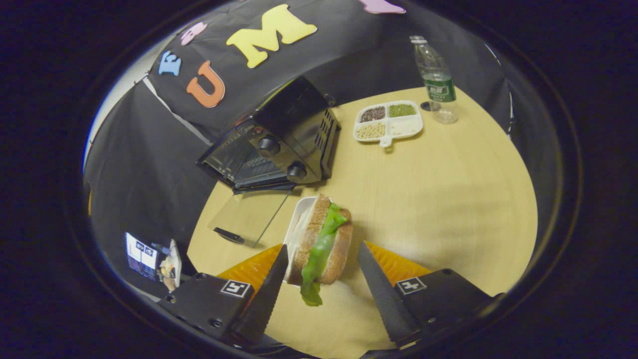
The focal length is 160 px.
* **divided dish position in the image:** (388, 121)
